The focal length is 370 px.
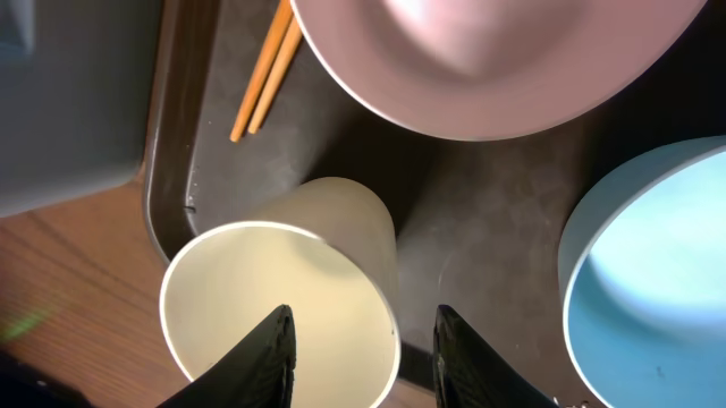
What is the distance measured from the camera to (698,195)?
0.491 feet

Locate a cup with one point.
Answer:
[262,306]

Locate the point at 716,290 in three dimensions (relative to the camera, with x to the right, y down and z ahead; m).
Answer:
(0.157, 0.039, 0.161)

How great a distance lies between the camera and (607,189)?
13.9 cm

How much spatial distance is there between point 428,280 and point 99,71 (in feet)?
0.578

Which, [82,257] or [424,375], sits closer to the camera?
[424,375]

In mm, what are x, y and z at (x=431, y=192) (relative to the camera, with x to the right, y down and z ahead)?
(34, -5, 173)

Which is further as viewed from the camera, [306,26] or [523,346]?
[523,346]

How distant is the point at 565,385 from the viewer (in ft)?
0.633

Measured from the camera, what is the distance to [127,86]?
16.9 cm

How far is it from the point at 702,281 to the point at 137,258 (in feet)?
0.957

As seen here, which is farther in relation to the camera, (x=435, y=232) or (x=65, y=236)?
(x=65, y=236)

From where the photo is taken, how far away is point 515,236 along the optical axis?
17.2cm

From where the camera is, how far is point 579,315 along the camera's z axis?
0.154 m

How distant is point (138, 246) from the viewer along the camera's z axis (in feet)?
0.714

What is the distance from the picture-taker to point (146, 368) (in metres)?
0.253

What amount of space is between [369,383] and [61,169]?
15.3 centimetres

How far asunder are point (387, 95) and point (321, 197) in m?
0.043
